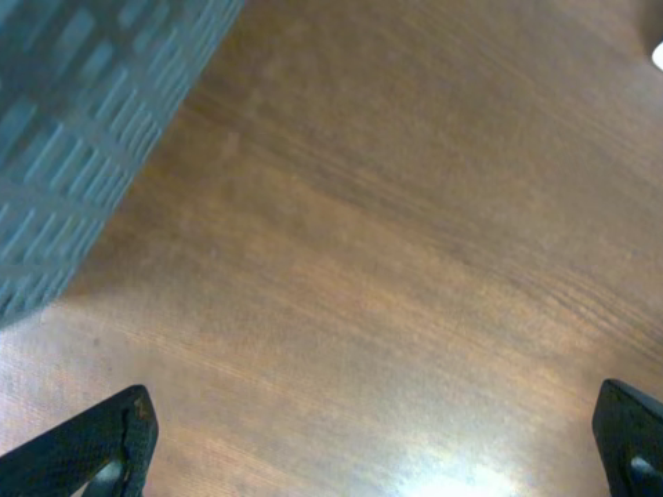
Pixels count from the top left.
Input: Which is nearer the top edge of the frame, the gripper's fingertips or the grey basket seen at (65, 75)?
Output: The grey basket seen at (65, 75)
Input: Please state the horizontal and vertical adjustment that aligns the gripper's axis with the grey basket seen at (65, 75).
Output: Left: 11.0 cm; up: 5.9 cm
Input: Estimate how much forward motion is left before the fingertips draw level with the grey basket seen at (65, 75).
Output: About 9.7 cm
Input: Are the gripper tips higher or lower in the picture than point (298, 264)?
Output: Lower
